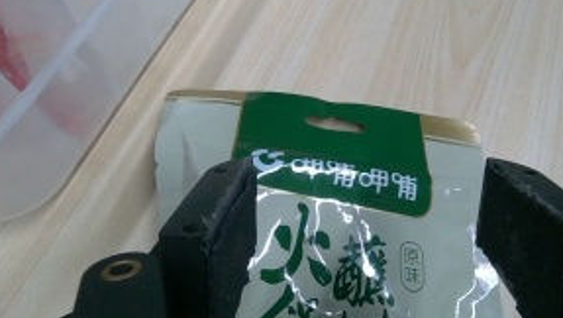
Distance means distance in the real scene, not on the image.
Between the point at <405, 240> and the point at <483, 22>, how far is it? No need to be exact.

128 millimeters or so.

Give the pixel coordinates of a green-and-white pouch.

<348, 252>

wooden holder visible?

no

